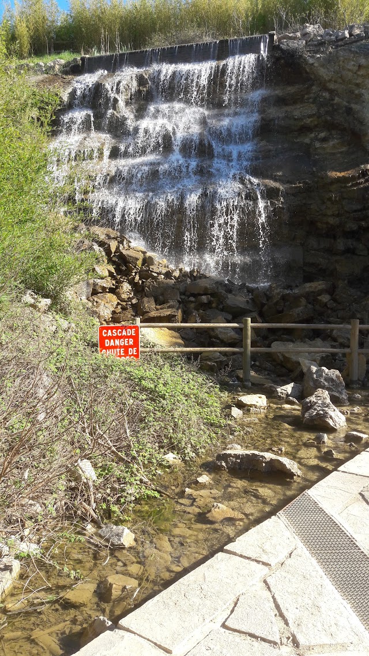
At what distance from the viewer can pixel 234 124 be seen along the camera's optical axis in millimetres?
15922

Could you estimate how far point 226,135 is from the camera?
51.7 feet

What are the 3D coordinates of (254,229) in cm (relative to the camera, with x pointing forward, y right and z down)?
(1378, 187, -264)

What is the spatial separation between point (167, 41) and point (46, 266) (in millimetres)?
20120

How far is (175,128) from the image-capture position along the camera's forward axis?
52.9ft

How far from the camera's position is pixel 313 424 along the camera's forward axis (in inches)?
220

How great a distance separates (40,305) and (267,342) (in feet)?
14.2

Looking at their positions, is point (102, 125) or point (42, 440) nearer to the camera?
point (42, 440)

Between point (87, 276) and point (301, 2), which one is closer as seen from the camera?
point (87, 276)

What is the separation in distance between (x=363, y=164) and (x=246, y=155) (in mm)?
3393

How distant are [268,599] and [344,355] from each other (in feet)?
23.1

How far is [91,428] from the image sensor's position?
3.61 metres

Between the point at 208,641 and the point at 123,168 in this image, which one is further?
the point at 123,168

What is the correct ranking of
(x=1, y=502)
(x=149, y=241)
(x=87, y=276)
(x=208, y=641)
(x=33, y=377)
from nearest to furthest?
(x=208, y=641) < (x=1, y=502) < (x=33, y=377) < (x=87, y=276) < (x=149, y=241)

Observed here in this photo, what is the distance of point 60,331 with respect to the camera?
527 cm

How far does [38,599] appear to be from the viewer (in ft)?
8.68

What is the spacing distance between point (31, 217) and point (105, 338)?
98.3 inches

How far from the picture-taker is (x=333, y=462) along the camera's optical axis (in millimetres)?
4566

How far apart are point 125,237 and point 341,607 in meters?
9.86

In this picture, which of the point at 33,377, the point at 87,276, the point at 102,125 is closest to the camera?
the point at 33,377

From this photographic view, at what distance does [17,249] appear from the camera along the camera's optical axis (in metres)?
5.56

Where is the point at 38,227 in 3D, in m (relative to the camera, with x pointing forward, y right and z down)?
(6.96, -1.97, -1.35)

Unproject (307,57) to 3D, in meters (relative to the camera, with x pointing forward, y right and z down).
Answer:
(15.08, 3.58, -7.90)
